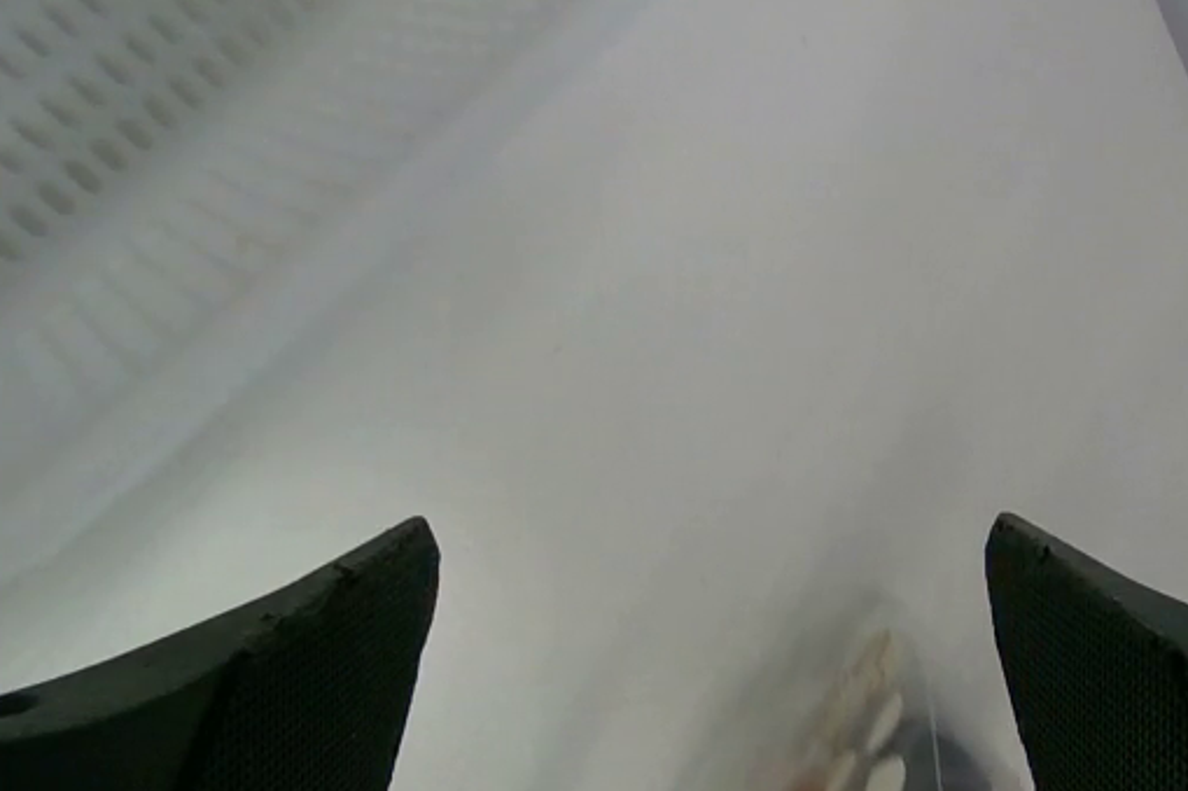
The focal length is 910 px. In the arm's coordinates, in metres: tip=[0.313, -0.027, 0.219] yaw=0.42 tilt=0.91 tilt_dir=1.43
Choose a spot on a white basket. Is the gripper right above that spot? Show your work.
White basket: at (206, 54)
Where the gripper would land: (384, 404)
Gap right in the picture: about -0.047 m
Gap up in the picture: about 0.111 m
Picture right, in the arm's axes = (cos(yaw), sin(yaw)) = (cos(0.42), sin(0.42)) = (0.913, 0.408)
Picture up, in the arm's axes = (-sin(yaw), cos(yaw)) = (-0.408, 0.913)
Move = gap right * picture right + gap up * picture up = -0.047 * (0.913, 0.408) + 0.111 * (-0.408, 0.913) = (-0.088, 0.082) m
New position = tip + move = (0.313, -0.027) + (-0.088, 0.082) = (0.225, 0.055) m
Length of the move = sqrt((-0.088)^2 + 0.082^2) = 0.120 m
Lined up (within 0.02 m)? 0.120 >= 0.02, so no
